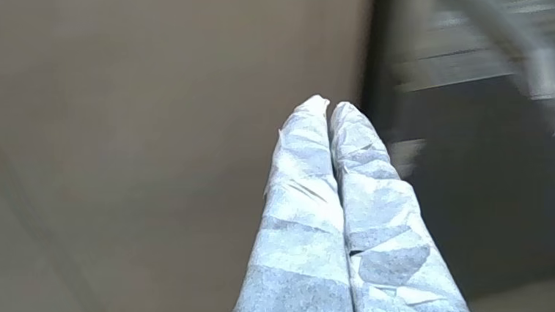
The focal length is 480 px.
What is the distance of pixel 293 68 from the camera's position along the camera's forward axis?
2.216 feet

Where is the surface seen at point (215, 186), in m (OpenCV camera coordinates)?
(-0.106, 0.052, 0.824)

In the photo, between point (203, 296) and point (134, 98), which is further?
point (203, 296)

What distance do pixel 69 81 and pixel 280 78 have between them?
0.913ft

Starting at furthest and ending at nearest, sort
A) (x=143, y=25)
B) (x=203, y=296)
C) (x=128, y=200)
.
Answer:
(x=203, y=296) → (x=128, y=200) → (x=143, y=25)

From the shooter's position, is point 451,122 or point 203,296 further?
point 203,296

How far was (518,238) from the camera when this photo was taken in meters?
1.044

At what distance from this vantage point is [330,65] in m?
0.687

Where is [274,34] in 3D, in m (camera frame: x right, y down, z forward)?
(-0.004, -0.159, 0.627)

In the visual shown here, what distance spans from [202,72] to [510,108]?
451 millimetres

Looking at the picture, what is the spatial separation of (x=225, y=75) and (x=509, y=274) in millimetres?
940

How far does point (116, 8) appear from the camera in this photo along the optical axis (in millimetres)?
548

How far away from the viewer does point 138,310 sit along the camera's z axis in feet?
3.538

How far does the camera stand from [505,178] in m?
0.840

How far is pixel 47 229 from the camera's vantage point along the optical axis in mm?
807

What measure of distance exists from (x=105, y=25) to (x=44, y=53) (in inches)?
3.21

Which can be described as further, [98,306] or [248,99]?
[98,306]

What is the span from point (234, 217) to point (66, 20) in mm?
475

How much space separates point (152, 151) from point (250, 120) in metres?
0.156

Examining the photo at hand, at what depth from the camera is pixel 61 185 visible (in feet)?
2.423

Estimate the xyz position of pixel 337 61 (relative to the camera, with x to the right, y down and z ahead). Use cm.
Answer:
(8.6, -13.5, 68.5)

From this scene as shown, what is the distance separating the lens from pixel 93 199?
0.778m

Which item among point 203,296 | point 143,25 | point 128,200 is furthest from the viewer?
point 203,296
